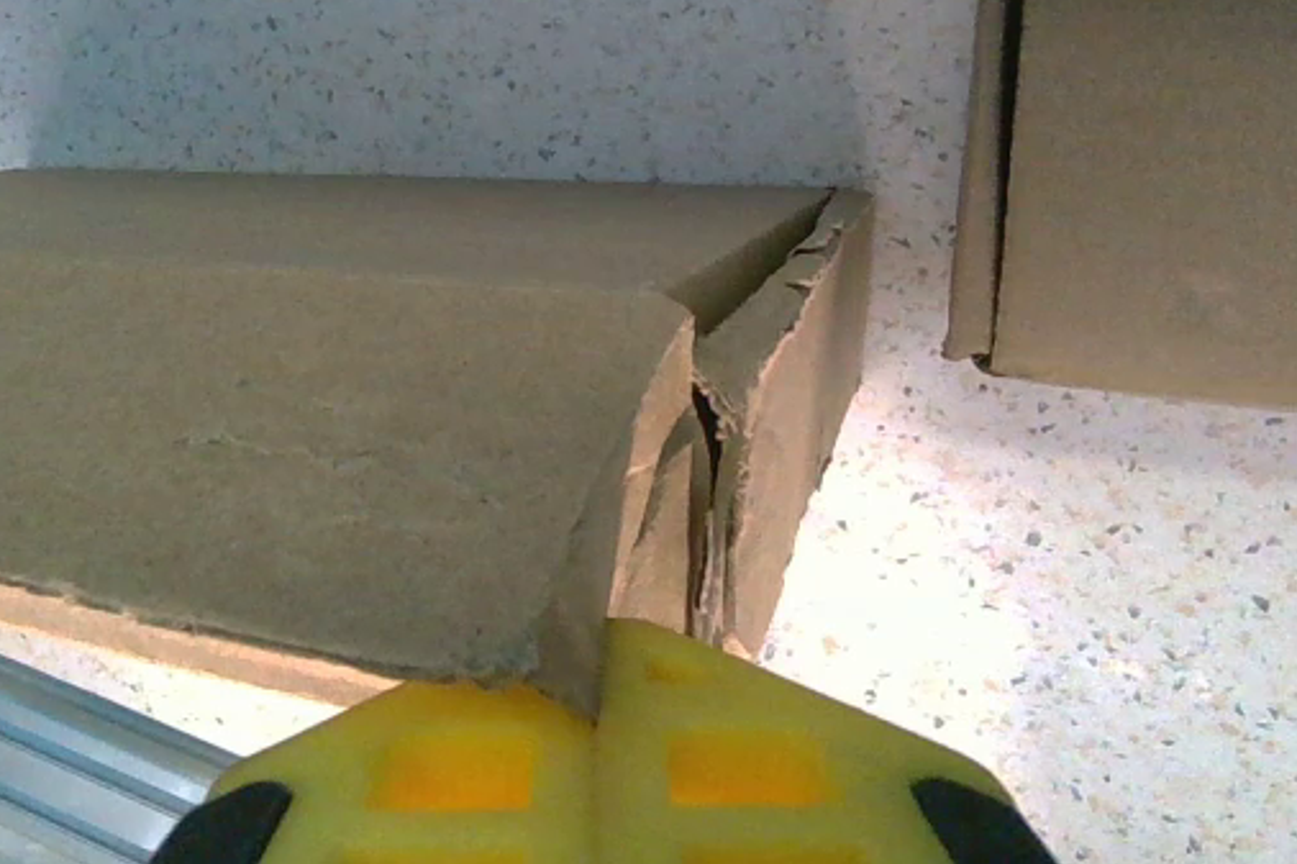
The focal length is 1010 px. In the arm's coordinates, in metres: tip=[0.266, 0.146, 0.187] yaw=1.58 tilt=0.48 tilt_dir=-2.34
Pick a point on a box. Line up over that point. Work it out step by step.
Box: at (1180, 188)
Where the gripper would land: (673, 570)
Gap right in the picture ≈ 0.066 m
Gap up in the picture ≈ 0.041 m
Picture right, in the arm's axes = (cos(yaw), sin(yaw)) = (cos(1.58), sin(1.58)) = (-0.009, 1.000)
Picture up, in the arm's axes = (-sin(yaw), cos(yaw)) = (-1.000, -0.009)
Move = gap right × picture right + gap up × picture up = 0.066 × (-0.009, 1.000) + 0.041 × (-1.000, -0.009) = (-0.042, 0.066) m
Goal = tip + move = (0.266, 0.146) + (-0.042, 0.066) = (0.224, 0.212) m
Distance to move = √((-0.042)² + 0.066²) = 0.078 m
Already lined up (within 0.02 m)? 0.078 ≥ 0.02, so no
